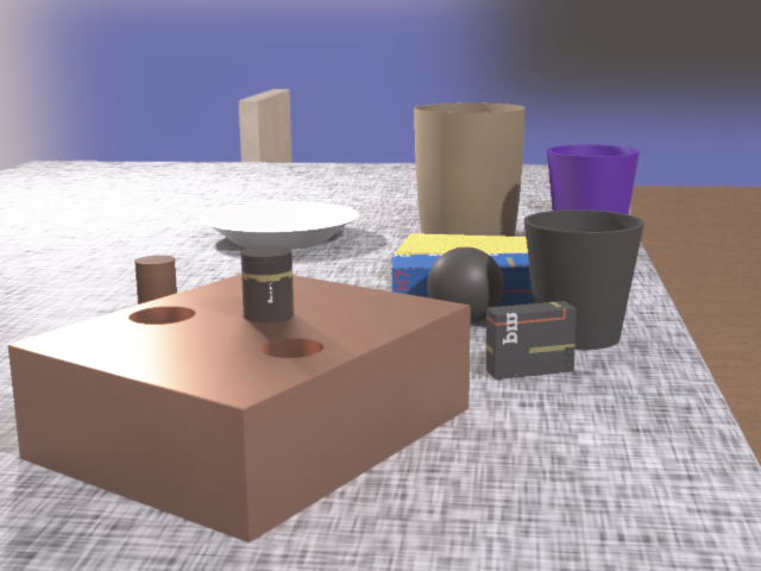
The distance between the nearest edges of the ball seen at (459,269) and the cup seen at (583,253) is 0.024m.
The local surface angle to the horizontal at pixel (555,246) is 82 deg.
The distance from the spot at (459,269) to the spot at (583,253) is 0.092m.
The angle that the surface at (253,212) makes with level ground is 35 deg.
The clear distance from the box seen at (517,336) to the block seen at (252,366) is 0.047m.
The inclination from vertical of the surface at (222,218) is 55 deg.
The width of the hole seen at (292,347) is 0.030m.
